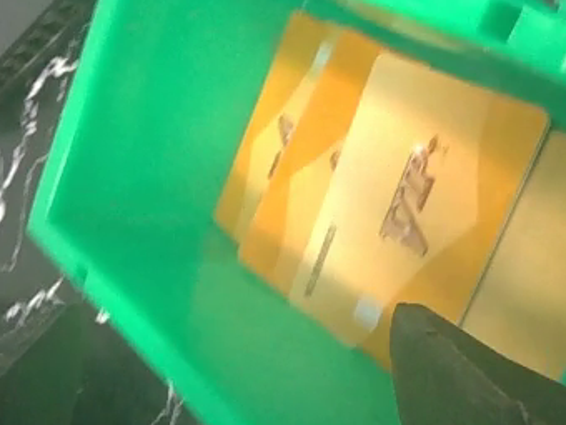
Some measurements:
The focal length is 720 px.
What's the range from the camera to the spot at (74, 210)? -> 23.9cm
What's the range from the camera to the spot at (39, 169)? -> 38.1cm
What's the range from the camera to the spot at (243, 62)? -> 25.8cm
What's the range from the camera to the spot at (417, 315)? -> 13.4cm
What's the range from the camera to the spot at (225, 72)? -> 25.5cm
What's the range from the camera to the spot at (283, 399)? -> 19.2cm
